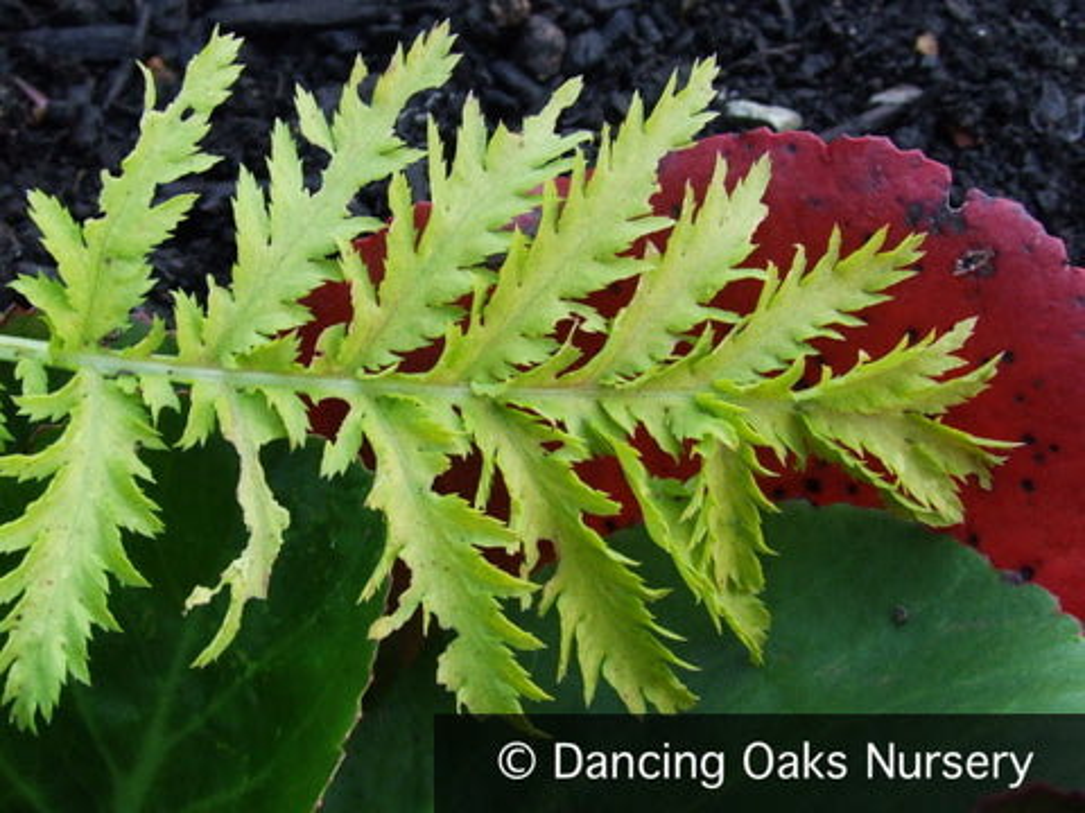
[request] How far off is the small pebble at (x=541, y=46) from whoever took this picture? Tell me briefly.
[reply] I'd say 393 millimetres.
